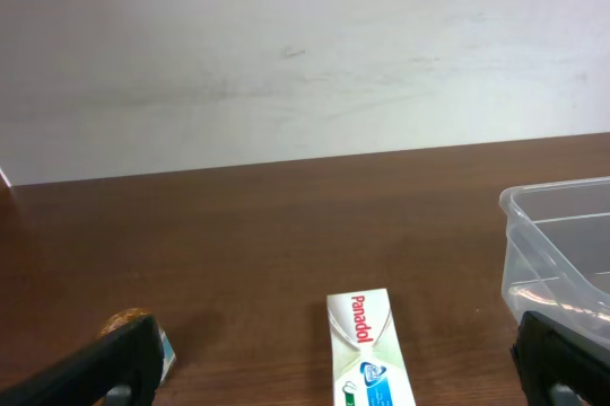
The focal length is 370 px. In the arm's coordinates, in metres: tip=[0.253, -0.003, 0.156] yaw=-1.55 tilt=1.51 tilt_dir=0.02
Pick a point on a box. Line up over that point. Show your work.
Box: at (369, 370)
Going straight down, the gripper lands: below the image
Gap right in the image ≈ 0.009 m
Gap up in the image ≈ 0.088 m
Image right, in the arm's axes = (cos(yaw), sin(yaw)) = (cos(-1.55), sin(-1.55)) = (0.021, -1.000)
Image up, in the arm's axes = (-sin(yaw), cos(yaw)) = (1.000, 0.021)
Move = gap right * image right + gap up * image up = 0.009 * (0.021, -1.000) + 0.088 * (1.000, 0.021) = (0.088, -0.007) m
New position = tip + move = (0.253, -0.003) + (0.088, -0.007) = (0.341, -0.010) m
Length of the move = sqrt(0.088^2 + (-0.007)^2) = 0.088 m
Lined up already (within 0.02 m)? 0.088 >= 0.02, so no
